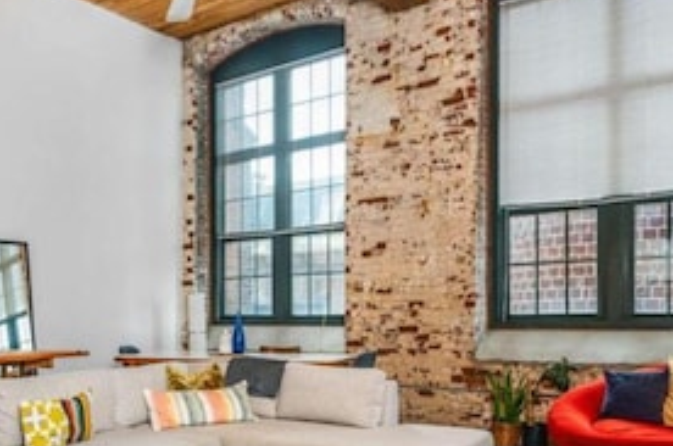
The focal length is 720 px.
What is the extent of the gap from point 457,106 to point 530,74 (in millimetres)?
591

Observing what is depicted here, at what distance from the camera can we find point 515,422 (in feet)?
18.3

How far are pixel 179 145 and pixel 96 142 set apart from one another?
120 cm

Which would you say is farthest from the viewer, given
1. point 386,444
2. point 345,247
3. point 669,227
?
point 345,247

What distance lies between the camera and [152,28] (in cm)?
768

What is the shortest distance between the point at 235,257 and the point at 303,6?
8.32 ft

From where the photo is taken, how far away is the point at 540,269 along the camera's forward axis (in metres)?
6.01

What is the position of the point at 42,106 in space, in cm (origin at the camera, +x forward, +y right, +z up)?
(634, -265, 104)

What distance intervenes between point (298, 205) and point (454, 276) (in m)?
1.91

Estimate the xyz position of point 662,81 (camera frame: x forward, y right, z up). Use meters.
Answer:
(5.72, 2.25, 0.94)

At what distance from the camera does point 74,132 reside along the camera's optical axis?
6625 mm

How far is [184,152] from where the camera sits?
7894mm

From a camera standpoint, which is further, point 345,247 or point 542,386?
point 345,247

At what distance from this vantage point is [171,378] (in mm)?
4345

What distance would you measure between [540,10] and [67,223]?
4.35 metres

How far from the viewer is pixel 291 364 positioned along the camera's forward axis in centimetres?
453

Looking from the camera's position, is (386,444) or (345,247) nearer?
(386,444)

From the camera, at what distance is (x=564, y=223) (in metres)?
5.97

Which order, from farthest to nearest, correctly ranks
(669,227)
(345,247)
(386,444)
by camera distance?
(345,247) > (669,227) > (386,444)

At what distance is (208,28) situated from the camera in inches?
307

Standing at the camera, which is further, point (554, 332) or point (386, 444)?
point (554, 332)

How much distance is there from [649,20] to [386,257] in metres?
2.54

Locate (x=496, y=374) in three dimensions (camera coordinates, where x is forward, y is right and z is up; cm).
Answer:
(581, 123, -122)
